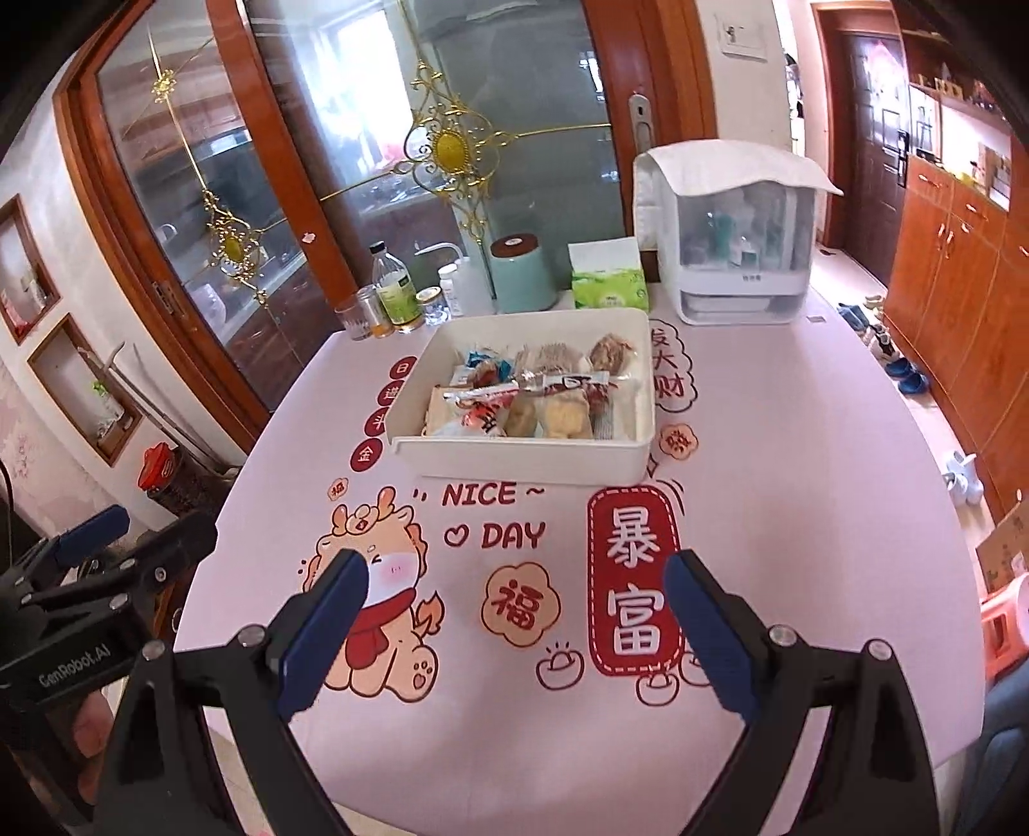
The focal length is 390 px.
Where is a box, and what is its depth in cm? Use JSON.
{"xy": [512, 460], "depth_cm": 41.8}
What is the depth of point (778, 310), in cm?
52.4
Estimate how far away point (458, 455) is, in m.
0.434
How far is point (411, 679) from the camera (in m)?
0.330
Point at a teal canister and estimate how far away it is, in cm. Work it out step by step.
Location: (523, 283)
Edges: (492, 279), (549, 268)
Apparent size = √((549 - 492)² + (279 - 268)²) = 58 px
Actual size ≈ 10.2 cm
Distance = focal length · actual size / apparent size = 390 · 10.2 / 58 = 68.6 cm
